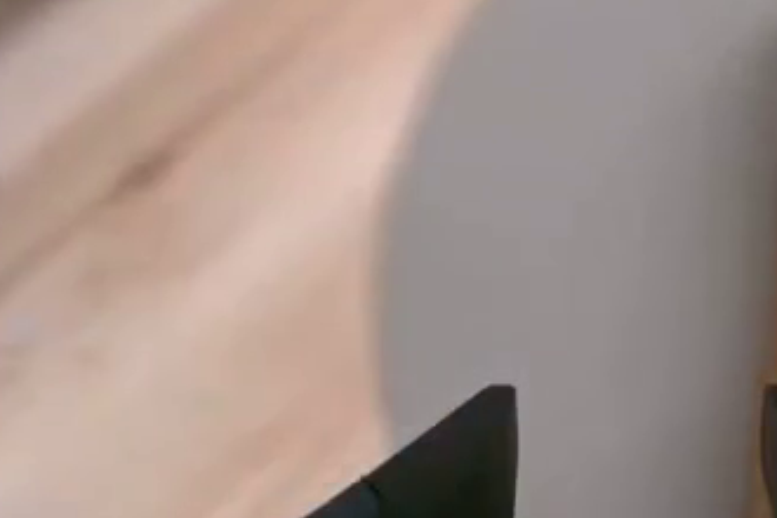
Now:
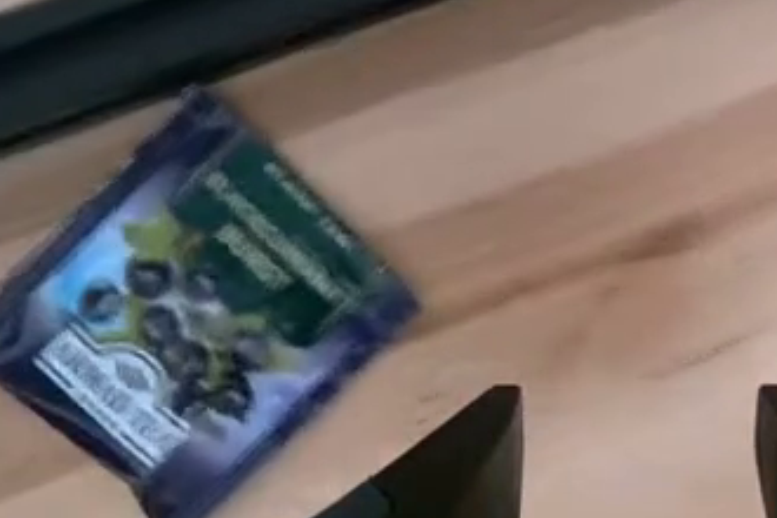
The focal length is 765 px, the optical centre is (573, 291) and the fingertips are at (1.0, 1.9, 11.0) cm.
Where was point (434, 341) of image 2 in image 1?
out of view
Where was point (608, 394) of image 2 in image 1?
[153, 299]
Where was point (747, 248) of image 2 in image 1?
[209, 156]
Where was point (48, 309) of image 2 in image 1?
out of view
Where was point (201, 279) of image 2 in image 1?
out of view
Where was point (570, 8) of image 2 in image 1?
out of view
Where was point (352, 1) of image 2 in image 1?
out of view
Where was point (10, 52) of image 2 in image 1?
out of view
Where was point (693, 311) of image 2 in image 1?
[186, 216]
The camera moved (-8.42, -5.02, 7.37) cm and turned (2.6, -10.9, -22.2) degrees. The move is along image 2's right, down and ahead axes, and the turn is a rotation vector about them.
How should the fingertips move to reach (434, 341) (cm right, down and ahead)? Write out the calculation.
Match in image 1: out of view, so can't triangulate
Estimated depth ≈ 16.9 cm
Right of the camera = (x − centre x) × depth / focal length = (434 − 573) × 16.9 / 765 = -3.1 cm
Down from the camera = (y − centre y) × depth / focal length = (341 − 291) × 16.9 / 765 = 1.1 cm
Offset = (right, down, depth) − fingertips = (-3.1, 1.1, 16.9) − (1.0, 1.9, 11.0) = (-4.1, -0.8, 5.9) cm
Between the fingers? no
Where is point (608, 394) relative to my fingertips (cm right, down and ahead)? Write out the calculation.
Match in image 1: (153, 299)
Lens distortion: small
Without the rotation = (153, 299) rotated by (-2.6, 10.9, 22.2) degrees = (343, 211)
Shift in x = 343 − 608 = -265 px
Pixels from centre = 343 − 573 = -230 px
Depth = (focal length × move right − pixels from centre × move ahead) / shift = (765 × (-8.42) − (-230) × 7.37) / (-265) = (-6441.3 − (-1695.1)) / (-265) = -4746.2 / (-265) = 17.9 cm
Right of the camera = (x − centre x) × depth / focal length = (608 − 573) × 17.9 / 765 = 0.8 cm
Down from the camera = (y − centre y) × depth / focal length = (394 − 291) × 17.9 / 765 = 2.4 cm
Offset = (right, down, depth) − fingertips = (0.8, 2.4, 17.9) − (1.0, 1.9, 11.0) = (-0.2, 0.5, 6.9) cm
Between the fingers? no
